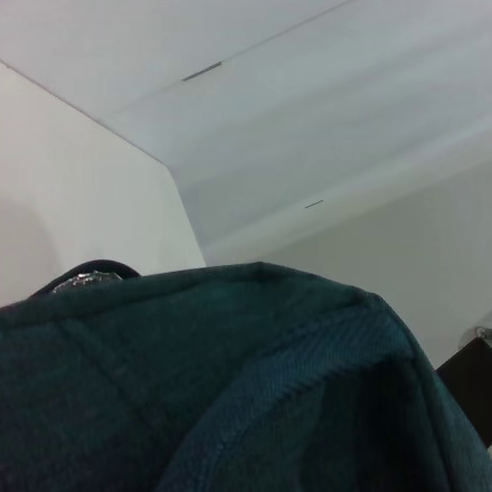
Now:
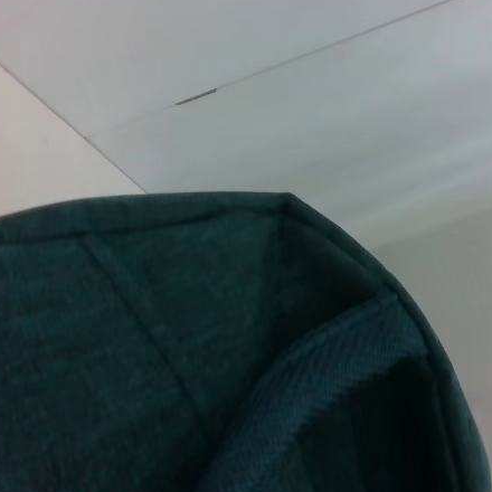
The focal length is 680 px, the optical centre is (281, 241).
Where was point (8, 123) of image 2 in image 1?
[15, 120]
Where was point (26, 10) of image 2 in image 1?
[19, 8]
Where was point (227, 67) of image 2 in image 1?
[229, 41]
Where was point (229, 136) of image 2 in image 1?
[241, 105]
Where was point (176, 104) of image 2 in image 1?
[182, 80]
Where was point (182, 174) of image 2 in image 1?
[199, 144]
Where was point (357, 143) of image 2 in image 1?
[373, 99]
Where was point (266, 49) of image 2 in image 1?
[267, 20]
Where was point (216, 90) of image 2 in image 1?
[221, 63]
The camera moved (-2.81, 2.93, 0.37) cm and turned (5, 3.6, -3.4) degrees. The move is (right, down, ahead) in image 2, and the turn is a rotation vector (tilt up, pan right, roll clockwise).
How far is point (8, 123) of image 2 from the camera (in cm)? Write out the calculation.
Match in image 1: (15, 120)
Lens distortion: small
With the camera's turn undone = (15, 120) rotated by (-5, -3.6, 3.4) degrees = (-26, 161)
Shift in y = 161 - 123 = 38 px
Pixels from centre = 161 - 241 = -80 px
Depth = (focal length * move down - pixels from centre * move ahead) / shift = (680 * 2.93 - (-80) * 0.37) / 38 = (1992.4 - (-29.6)) / 38 = 2022 / 38 = 53.2 cm
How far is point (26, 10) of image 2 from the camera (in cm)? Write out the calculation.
Match in image 1: (19, 8)
Lens distortion: small
With the camera's turn undone = (19, 8) rotated by (-5, -3.6, 3.4) degrees = (-11, 51)
Shift in y = 51 - 10 = 41 px
Pixels from centre = 51 - 241 = -190 px
Depth = (focal length * move down - pixels from centre * move ahead) / shift = (680 * 2.93 - (-190) * 0.37) / 41 = (1992.4 - (-70.3)) / 41 = 2062.7 / 41 = 50.3 cm
